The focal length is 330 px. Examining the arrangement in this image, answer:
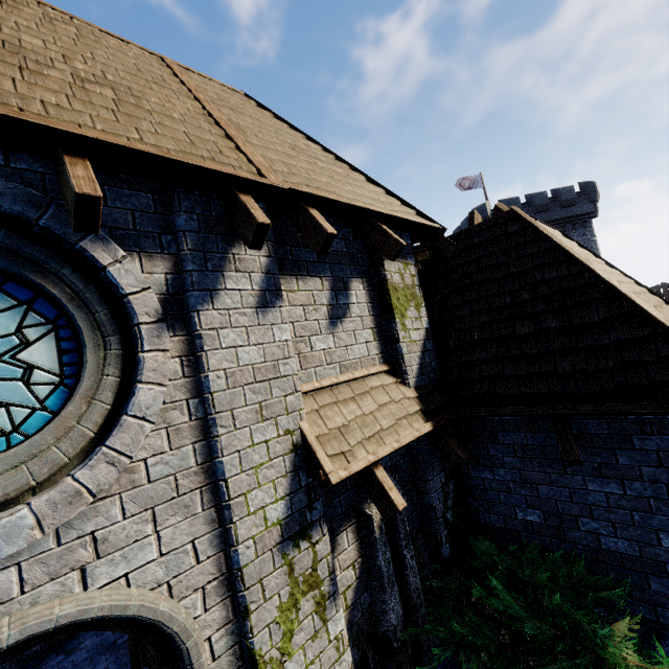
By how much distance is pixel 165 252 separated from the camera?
3.00m

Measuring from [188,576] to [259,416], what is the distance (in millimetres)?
1331

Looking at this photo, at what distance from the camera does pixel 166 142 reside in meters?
2.94

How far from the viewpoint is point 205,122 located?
12.7 feet

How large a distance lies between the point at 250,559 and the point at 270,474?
693 mm

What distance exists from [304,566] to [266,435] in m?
1.32

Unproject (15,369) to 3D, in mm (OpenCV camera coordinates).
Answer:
(-2271, 249, 2379)

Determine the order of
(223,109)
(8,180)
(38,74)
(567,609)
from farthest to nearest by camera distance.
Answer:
(223,109), (567,609), (38,74), (8,180)

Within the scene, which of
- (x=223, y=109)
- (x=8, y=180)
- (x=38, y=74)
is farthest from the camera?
(x=223, y=109)

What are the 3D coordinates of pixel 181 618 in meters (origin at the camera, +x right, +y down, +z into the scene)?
(-1.12, 2.08, 2.46)

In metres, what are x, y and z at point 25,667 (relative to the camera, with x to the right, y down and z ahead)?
(-5.18, 5.58, 5.61)

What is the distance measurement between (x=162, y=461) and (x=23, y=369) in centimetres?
118

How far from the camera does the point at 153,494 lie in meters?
2.59

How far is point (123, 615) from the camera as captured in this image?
223 centimetres

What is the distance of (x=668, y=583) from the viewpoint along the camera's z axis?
154 inches

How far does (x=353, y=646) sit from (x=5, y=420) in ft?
13.1

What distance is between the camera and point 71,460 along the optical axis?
7.98ft

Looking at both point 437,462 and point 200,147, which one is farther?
point 437,462

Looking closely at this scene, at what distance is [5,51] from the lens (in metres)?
2.72

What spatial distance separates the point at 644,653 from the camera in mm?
3428

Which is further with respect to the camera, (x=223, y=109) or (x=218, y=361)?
(x=223, y=109)

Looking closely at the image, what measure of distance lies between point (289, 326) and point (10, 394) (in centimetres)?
239
